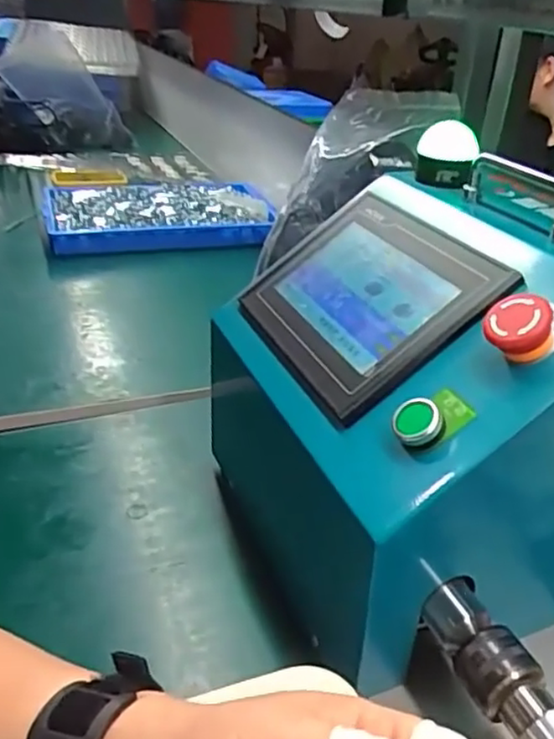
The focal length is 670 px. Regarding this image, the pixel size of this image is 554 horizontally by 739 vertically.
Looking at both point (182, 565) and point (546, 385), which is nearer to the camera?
point (546, 385)

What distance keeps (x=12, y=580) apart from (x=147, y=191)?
36.42 inches

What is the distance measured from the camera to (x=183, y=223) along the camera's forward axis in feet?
4.036

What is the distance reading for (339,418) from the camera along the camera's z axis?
0.431m

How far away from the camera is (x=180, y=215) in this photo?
124.8 cm

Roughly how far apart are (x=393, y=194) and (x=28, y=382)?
49.1cm

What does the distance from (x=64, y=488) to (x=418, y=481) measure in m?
0.388

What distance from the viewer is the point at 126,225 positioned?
1.178 metres

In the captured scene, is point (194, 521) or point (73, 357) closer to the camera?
point (194, 521)

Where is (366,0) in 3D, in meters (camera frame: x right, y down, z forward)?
(0.098, -0.402, 0.720)

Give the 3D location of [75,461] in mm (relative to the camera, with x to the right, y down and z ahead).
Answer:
(-202, 92, 673)

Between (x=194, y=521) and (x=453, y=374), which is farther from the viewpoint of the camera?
(x=194, y=521)

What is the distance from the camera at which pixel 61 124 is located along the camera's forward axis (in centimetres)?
190.4

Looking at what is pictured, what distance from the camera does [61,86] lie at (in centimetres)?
196.2

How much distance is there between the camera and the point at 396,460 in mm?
395

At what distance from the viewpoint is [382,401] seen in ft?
1.378

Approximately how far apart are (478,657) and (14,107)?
194.3cm

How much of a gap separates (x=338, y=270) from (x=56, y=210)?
2.970 feet

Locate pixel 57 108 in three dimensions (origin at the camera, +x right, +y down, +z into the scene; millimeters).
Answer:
(-632, -752, 1930)

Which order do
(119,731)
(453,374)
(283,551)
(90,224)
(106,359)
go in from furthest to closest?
(90,224), (106,359), (283,551), (453,374), (119,731)

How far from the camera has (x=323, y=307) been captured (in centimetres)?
50.5

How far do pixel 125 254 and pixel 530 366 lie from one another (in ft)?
3.071

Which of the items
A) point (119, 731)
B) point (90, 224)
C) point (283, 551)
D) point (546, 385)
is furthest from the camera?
point (90, 224)
